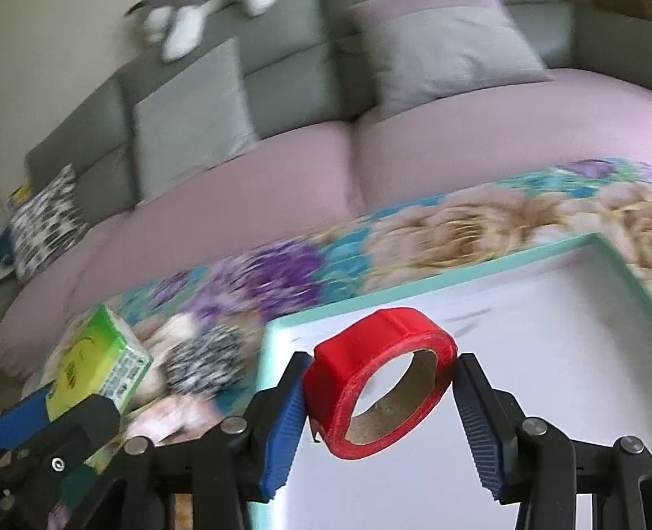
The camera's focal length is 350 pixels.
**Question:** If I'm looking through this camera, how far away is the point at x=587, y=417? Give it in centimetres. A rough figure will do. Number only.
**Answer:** 16

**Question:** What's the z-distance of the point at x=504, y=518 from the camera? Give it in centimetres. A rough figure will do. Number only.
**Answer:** 14

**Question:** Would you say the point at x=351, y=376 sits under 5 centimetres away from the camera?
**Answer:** No.

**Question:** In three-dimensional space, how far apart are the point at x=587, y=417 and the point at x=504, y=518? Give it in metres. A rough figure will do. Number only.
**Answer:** 0.08

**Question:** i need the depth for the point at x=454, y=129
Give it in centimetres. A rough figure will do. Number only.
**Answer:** 54

